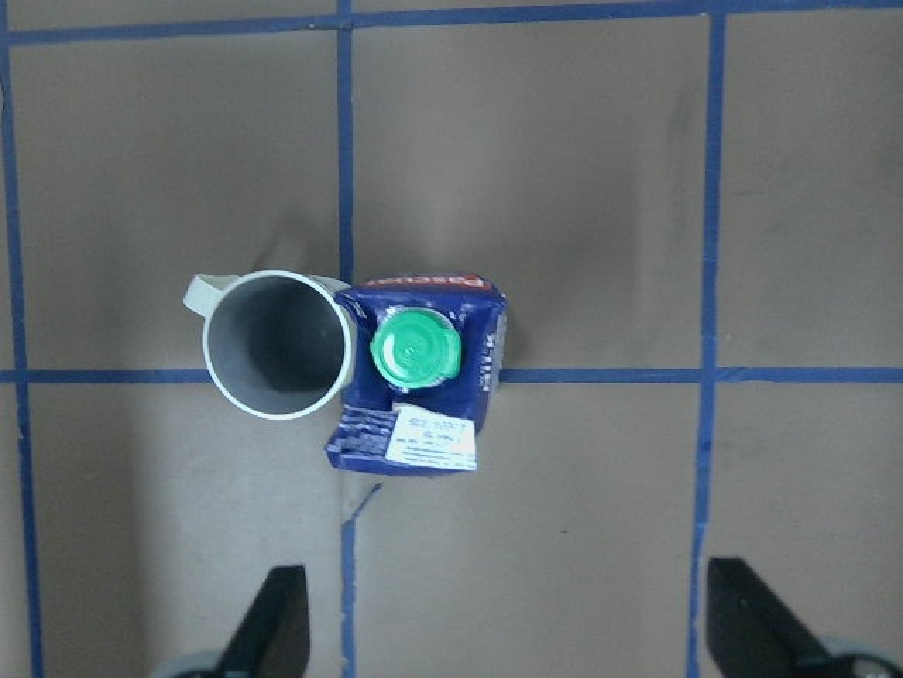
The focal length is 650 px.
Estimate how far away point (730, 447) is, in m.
0.44
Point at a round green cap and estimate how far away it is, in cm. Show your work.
Location: (415, 346)
Opposite edges: (370, 348), (460, 348)
Size in pixels = 460 - 370 = 90 px
True size ≈ 3.5 cm
Distance from the camera = focal length × true size / size in pixels = 650 × 3.5 / 90 = 25.3 cm
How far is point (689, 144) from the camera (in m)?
0.43
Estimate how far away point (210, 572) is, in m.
0.48
